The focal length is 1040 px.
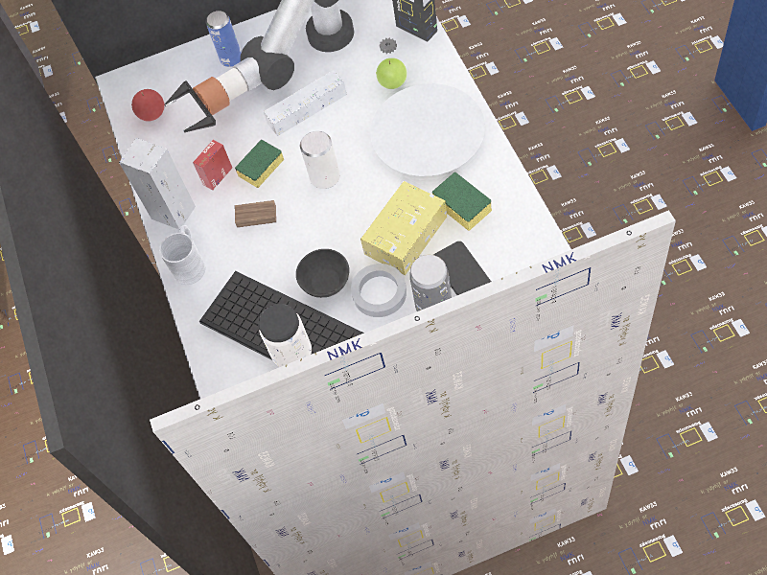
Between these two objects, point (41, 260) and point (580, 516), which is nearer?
point (41, 260)

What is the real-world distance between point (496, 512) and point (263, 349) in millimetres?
733

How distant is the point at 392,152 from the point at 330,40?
337mm

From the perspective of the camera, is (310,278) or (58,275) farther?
(310,278)

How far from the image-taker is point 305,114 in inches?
90.06

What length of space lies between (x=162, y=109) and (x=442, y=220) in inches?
27.44

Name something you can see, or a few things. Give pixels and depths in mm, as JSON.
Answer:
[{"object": "bowl", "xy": [322, 272], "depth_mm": 2102}, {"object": "box", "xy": [213, 165], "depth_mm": 2192}]

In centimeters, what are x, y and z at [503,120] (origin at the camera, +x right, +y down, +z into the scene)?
(39.2, -54.6, 339.6)

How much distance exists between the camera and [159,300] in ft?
9.73

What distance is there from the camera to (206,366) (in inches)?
80.07

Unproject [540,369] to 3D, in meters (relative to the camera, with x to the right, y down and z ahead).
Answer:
(0.269, 0.141, 1.786)

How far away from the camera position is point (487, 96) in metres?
3.45

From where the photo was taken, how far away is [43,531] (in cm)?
289.6

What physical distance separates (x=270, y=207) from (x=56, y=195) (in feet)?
1.40

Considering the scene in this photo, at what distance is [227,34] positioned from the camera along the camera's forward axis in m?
2.31

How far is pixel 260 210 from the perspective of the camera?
217.1 centimetres

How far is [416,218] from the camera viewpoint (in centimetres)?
207.0

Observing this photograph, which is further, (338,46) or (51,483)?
(51,483)
